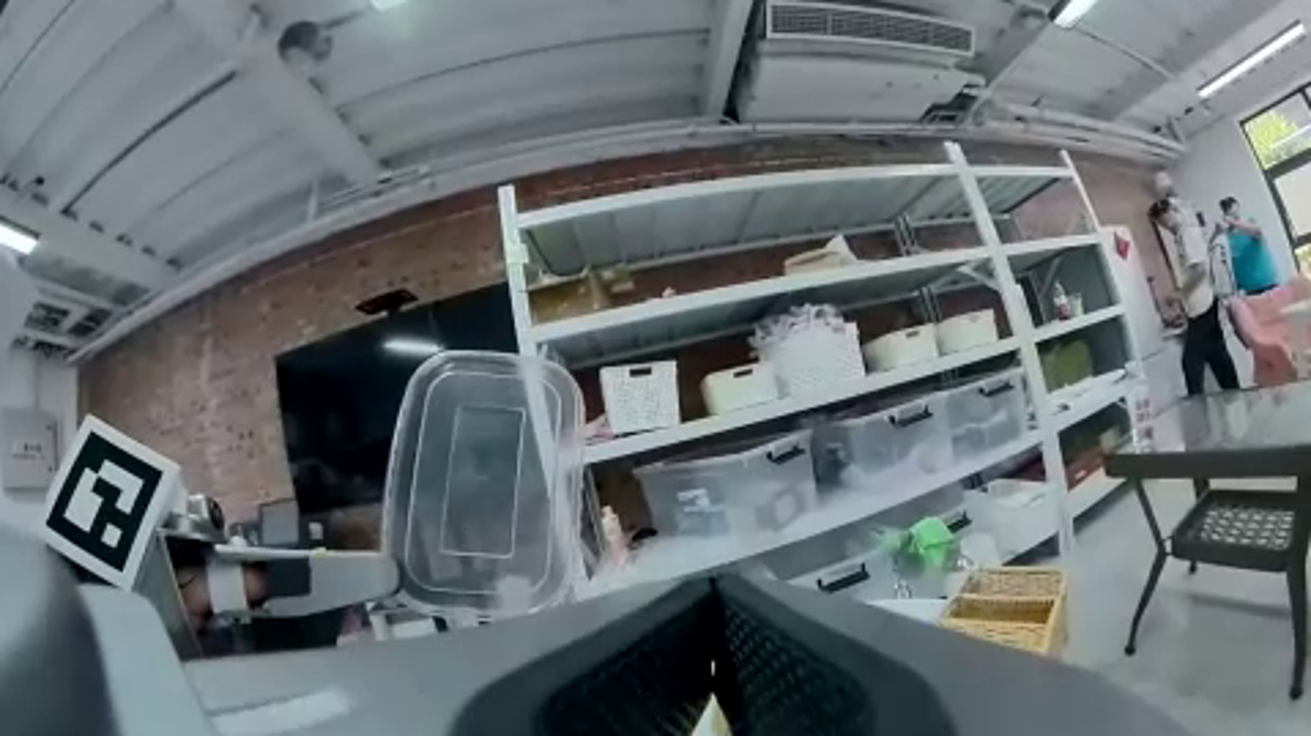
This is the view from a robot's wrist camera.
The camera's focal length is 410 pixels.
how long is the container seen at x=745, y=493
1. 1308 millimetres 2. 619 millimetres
2

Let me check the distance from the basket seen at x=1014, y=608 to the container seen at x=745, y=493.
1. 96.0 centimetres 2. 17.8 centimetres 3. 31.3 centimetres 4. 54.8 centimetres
1

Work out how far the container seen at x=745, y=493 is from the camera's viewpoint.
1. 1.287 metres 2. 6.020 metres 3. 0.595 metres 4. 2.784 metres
1

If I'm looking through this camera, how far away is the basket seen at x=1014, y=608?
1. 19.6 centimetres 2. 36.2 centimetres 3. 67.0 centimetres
2

